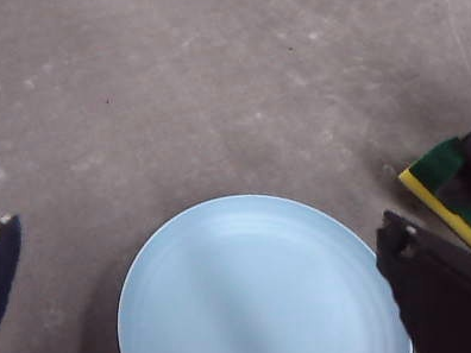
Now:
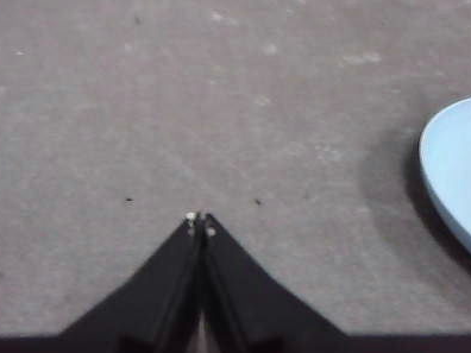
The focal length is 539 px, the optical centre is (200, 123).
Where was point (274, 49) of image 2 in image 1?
[2, 174]
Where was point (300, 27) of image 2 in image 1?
[28, 130]
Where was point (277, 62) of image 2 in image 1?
[6, 194]
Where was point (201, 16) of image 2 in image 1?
out of view
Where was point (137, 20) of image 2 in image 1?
out of view
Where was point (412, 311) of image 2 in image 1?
out of view
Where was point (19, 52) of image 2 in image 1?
out of view
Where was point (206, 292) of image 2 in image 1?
on the gripper
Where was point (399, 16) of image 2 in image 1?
[122, 84]
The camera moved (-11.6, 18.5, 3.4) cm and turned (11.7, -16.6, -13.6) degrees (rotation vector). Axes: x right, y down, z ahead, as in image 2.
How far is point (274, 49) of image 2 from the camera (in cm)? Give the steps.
In image 1: (2, 174)
Lens distortion: small
With the camera's turn undone = (2, 174) rotated by (-11.7, 16.6, 13.6) degrees = (143, 252)
Parallax in y = 252 − 49 = 203 px
Pixels from centre = 252 − 123 = 129 px
Depth = (focal length × move down − pixels from centre × move ahead) ÷ parallax = (539 × 18.5 − 129 × 3.4) ÷ 203 = (9971.5 − 438.6) ÷ 203 = 9532.9 ÷ 203 = 47.0 cm
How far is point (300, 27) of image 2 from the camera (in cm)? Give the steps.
In image 1: (28, 130)
Lens distortion: small
With the camera's turn undone = (28, 130) rotated by (-11.7, 16.6, 13.6) degrees = (177, 217)
Parallax in y = 217 − 27 = 190 px
Pixels from centre = 217 − 123 = 94 px
Depth = (focal length × move down − pixels from centre × move ahead) ÷ parallax = (539 × 18.5 − 94 × 3.4) ÷ 190 = (9971.5 − 319.6) ÷ 190 = 9651.9 ÷ 190 = 50.8 cm
